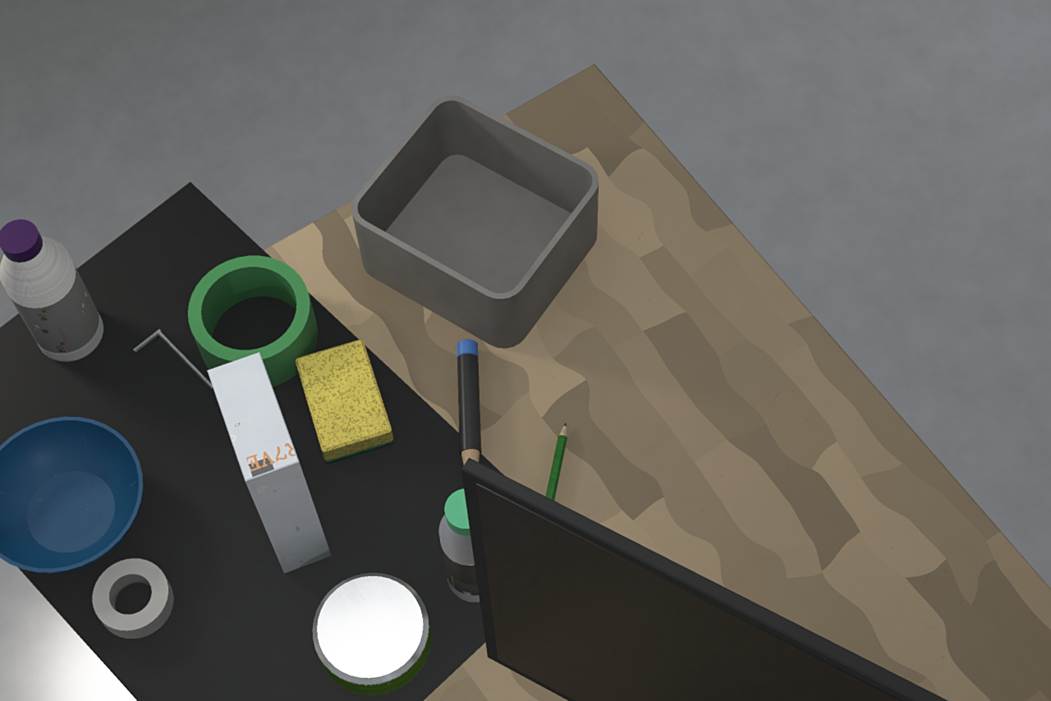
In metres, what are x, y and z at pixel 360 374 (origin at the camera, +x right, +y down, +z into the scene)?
(-0.130, 0.019, 1.349)

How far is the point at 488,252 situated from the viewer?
1.427 m

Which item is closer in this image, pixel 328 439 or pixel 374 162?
pixel 328 439

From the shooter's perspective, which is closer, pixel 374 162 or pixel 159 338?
pixel 159 338

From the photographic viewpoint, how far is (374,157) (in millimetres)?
2238

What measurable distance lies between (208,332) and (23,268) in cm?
16.4

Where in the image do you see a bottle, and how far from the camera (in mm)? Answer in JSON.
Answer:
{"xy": [48, 292], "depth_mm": 1300}

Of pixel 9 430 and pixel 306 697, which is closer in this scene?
pixel 306 697

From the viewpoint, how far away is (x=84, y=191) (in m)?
2.224

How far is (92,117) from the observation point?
2.279 m

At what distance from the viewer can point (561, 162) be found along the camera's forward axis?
4.542ft

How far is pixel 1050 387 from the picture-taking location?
81.03 inches

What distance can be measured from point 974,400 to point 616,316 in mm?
808

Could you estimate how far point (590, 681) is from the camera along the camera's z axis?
1096mm

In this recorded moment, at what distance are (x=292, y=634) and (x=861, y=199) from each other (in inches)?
45.98

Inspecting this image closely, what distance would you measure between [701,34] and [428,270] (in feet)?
3.573

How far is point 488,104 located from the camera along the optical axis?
227.3 centimetres

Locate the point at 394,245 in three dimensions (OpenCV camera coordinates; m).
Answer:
(-0.103, -0.082, 1.344)
